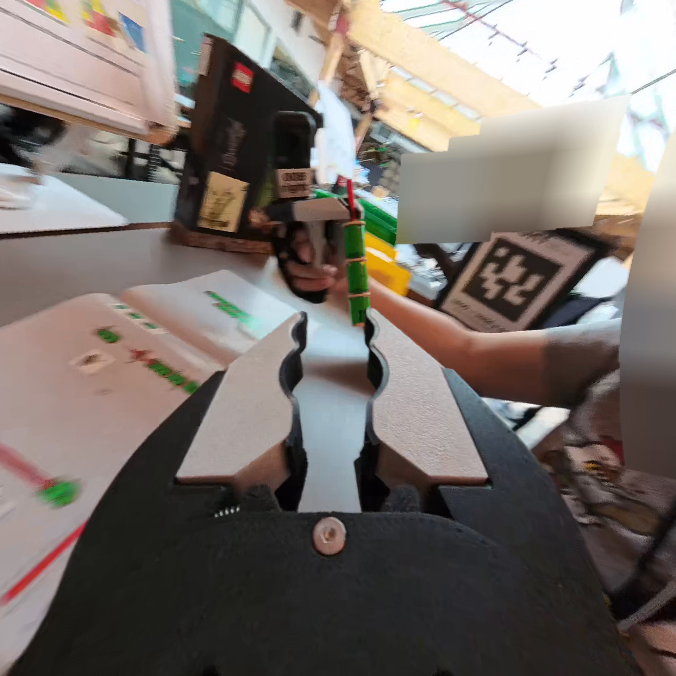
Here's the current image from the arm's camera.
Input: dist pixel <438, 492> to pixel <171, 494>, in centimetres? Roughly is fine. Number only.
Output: 6
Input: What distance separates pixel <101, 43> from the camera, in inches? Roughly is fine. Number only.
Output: 12
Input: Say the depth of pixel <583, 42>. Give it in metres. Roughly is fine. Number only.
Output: 4.44
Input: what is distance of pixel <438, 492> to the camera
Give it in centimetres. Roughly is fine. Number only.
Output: 6
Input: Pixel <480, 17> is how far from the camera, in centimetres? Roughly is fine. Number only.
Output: 467
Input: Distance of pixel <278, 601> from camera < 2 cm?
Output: no
